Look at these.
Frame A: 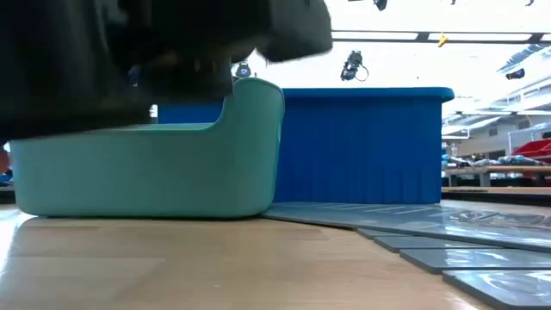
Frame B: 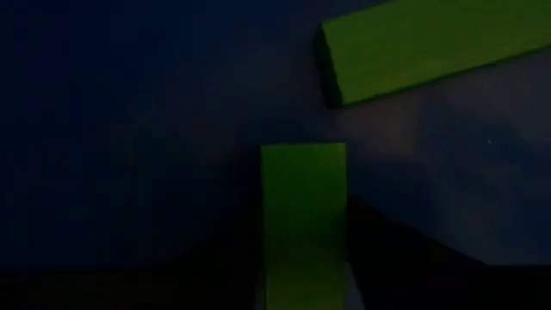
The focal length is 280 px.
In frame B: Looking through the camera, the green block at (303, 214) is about 3.7 inches away.
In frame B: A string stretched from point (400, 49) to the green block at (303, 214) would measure 2.3 inches.
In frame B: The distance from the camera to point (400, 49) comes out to 3.2 inches.
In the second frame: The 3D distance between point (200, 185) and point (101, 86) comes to 2.0 inches.
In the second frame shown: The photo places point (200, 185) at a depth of 3.9 inches.
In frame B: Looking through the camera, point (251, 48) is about 3.9 inches away.
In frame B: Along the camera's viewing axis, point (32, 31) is 3.9 inches out.
